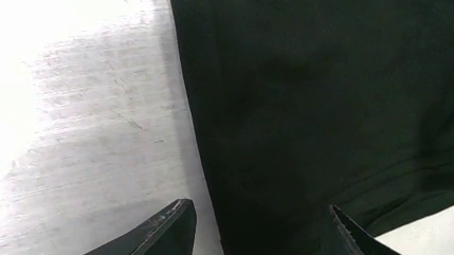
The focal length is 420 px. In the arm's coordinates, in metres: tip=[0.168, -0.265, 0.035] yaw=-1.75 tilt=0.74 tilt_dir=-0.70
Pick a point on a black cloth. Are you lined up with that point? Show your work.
Black cloth: pixel (379, 54)
Going straight down, the gripper lands at: (239, 197)
Offset right in the image ~ 0.060 m
Offset up in the image ~ 0.055 m
Image right, in the arm's axes = (cos(yaw), sin(yaw)) = (cos(-1.75), sin(-1.75)) = (-0.178, -0.984)
Image up, in the arm's axes = (-sin(yaw), cos(yaw)) = (0.984, -0.178)
Move = offset right * image right + offset up * image up = 0.060 * (-0.178, -0.984) + 0.055 * (0.984, -0.178) = (0.043, -0.069) m
New position = tip + move = (0.168, -0.265) + (0.043, -0.069) = (0.211, -0.334) m
Distance to move = sqrt(0.043**2 + (-0.069)**2) = 0.081 m
Lined up (within 0.02 m)? 0.081 >= 0.02, so no
